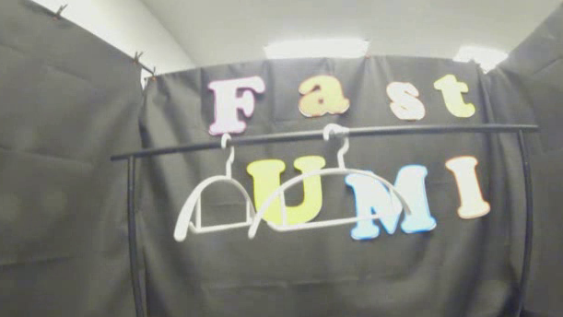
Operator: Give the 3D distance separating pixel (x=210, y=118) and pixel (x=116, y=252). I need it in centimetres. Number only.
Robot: 80.5
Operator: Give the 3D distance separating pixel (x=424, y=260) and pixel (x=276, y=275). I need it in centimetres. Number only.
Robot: 54.7
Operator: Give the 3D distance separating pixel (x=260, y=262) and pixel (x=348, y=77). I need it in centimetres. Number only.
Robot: 96.0
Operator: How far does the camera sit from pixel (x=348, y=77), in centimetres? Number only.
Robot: 126.2
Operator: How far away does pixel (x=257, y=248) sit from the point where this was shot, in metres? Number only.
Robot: 1.054
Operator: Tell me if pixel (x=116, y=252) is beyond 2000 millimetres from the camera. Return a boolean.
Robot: false
